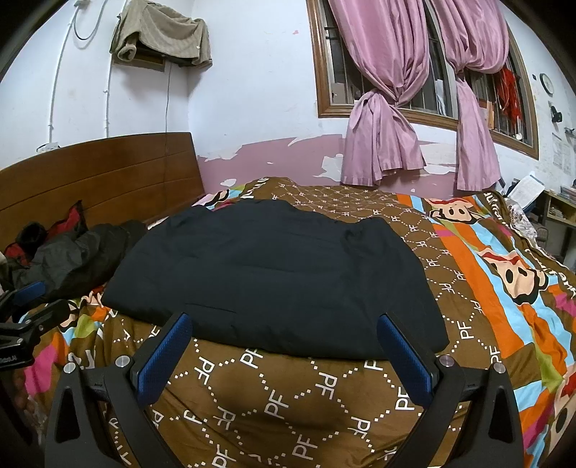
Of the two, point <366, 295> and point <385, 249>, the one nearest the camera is point <366, 295>.
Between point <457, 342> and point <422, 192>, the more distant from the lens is point <422, 192>.
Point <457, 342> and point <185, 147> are 1556mm apart.
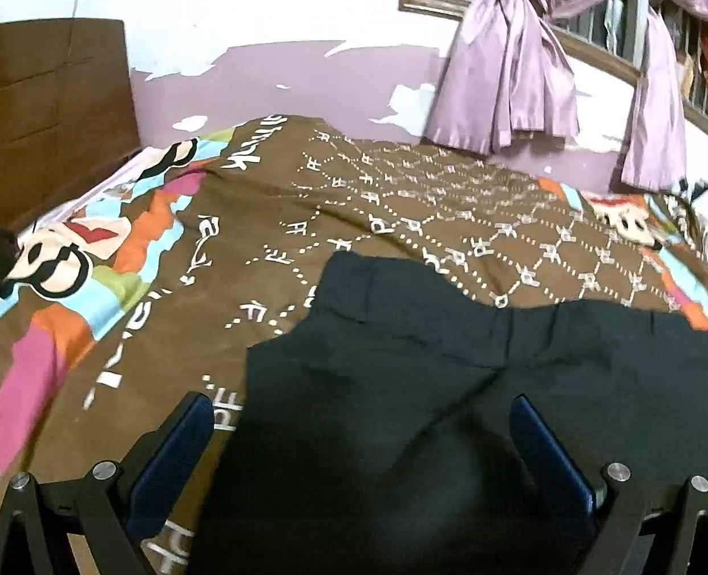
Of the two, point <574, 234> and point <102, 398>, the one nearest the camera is point <102, 398>.
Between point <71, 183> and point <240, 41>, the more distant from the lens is point <240, 41>.
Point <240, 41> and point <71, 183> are 630mm apart.
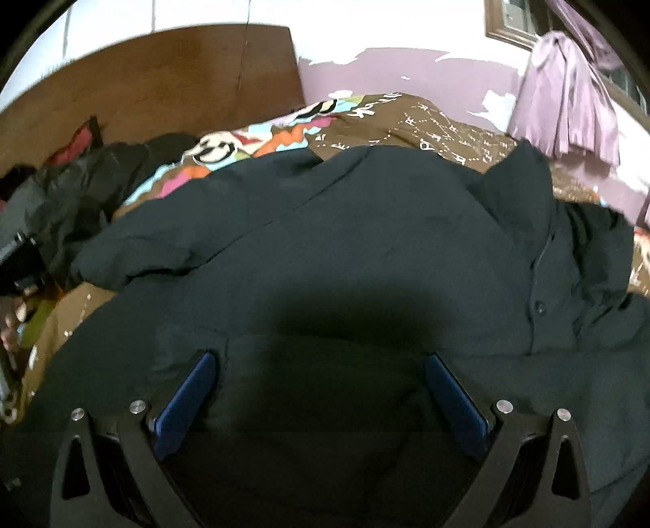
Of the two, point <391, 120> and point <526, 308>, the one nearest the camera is point <526, 308>.
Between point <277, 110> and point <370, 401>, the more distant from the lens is point <277, 110>.
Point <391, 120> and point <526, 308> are 576mm apart.
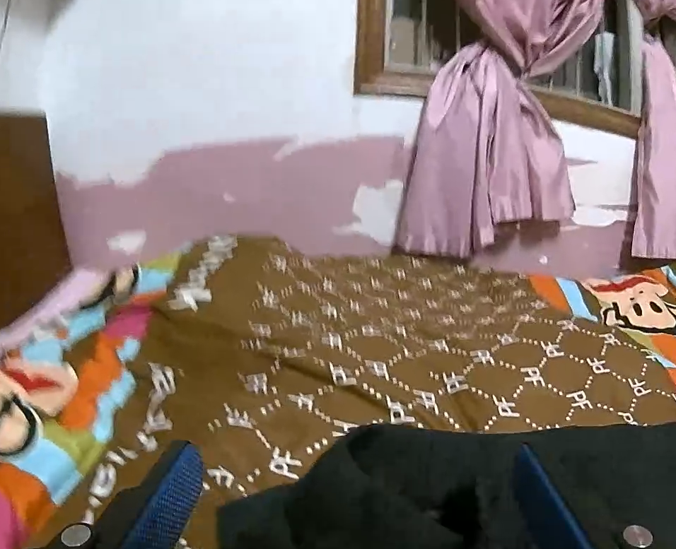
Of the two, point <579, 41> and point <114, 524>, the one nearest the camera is point <114, 524>.
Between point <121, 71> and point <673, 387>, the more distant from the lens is point <121, 71>.
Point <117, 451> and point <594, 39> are 1622mm apart.
